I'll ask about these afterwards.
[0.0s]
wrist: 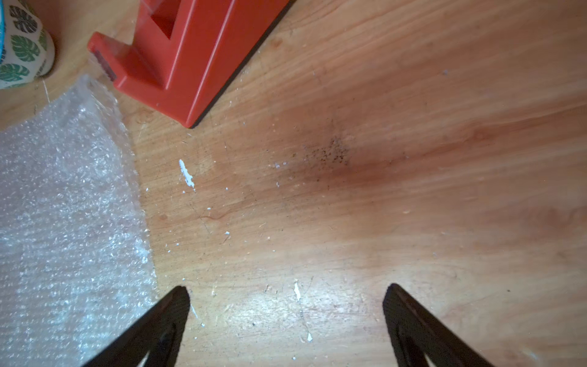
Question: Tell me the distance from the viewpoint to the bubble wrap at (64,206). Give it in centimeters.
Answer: 24

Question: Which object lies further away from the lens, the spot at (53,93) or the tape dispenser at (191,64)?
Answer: spot at (53,93)

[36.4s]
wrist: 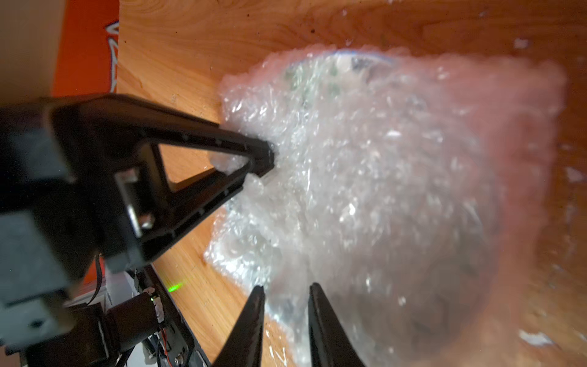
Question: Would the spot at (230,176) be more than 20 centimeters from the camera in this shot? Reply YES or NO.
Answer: NO

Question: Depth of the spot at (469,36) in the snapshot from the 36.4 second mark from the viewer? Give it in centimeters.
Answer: 10

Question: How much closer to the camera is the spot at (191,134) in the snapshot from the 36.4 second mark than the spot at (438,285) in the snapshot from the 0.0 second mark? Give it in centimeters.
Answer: 4

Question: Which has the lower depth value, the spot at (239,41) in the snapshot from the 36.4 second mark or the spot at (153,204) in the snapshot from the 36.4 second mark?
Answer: spot at (153,204) in the snapshot from the 36.4 second mark

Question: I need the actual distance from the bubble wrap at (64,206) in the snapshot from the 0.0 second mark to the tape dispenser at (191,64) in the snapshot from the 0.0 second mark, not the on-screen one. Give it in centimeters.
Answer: 24

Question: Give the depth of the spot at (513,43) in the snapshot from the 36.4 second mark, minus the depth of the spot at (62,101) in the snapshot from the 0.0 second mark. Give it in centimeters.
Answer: -16

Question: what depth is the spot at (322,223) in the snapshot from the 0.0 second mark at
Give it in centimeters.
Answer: 16

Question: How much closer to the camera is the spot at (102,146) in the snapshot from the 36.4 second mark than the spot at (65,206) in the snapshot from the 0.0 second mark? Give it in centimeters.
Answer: 17

